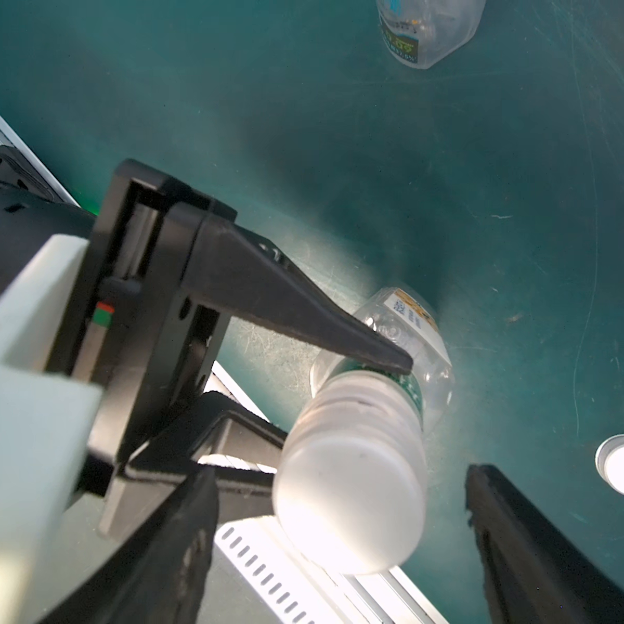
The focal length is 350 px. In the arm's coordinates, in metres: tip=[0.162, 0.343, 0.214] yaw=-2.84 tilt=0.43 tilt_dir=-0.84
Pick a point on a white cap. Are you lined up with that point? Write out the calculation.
White cap: at (350, 502)
Spot straight below the gripper: (338, 492)
Gap right in the image ≈ 0.004 m
Gap up in the image ≈ 0.002 m
Image right, in the arm's axes = (cos(yaw), sin(yaw)) = (cos(-2.84), sin(-2.84)) = (-0.955, -0.297)
Image up, in the arm's axes = (-sin(yaw), cos(yaw)) = (0.297, -0.955)
Move = gap right × image right + gap up × image up = 0.004 × (-0.955, -0.297) + 0.002 × (0.297, -0.955) = (-0.003, -0.003) m
Target = tip + move = (0.162, 0.343) + (-0.003, -0.003) = (0.159, 0.340) m
Length of the move = √((-0.003)² + (-0.003)²) = 0.004 m
Lined up (within 0.02 m)? 0.004 < 0.02, so yes
